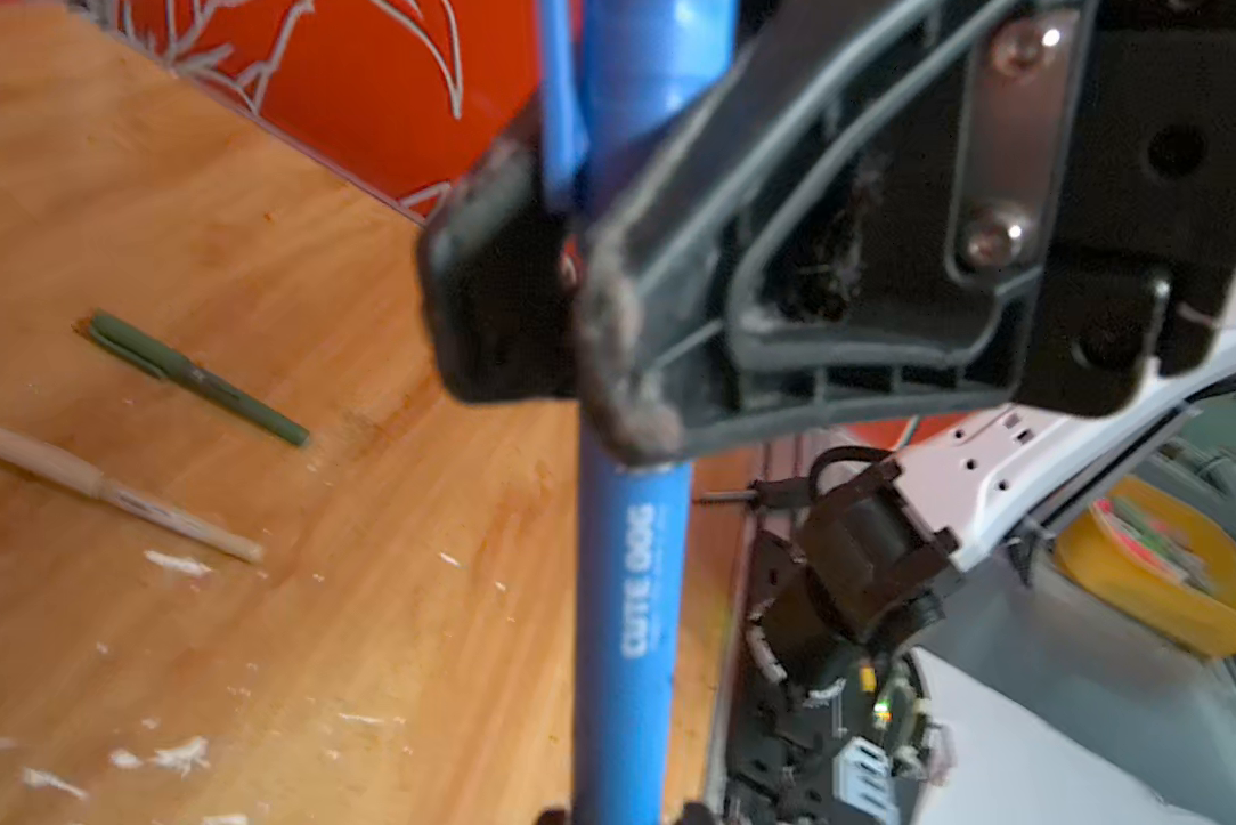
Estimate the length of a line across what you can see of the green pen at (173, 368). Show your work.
Physical size ≈ 13.7 cm
Endpoints: (88, 320), (305, 442)
Size in pixels = sqrt((305 - 88)^2 + (442 - 320)^2) = 249 px
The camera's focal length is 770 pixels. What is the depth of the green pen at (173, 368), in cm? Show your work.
Distance = focal length * physical size / size in pixels = 770 * 13.7 / 249 = 42.4 cm
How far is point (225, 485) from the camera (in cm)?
41.7
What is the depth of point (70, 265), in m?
0.471
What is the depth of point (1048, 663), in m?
0.653
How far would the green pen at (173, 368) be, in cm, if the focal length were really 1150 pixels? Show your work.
Distance = focal length * physical size / size in pixels = 1150 * 13.7 / 249 = 63.3 cm
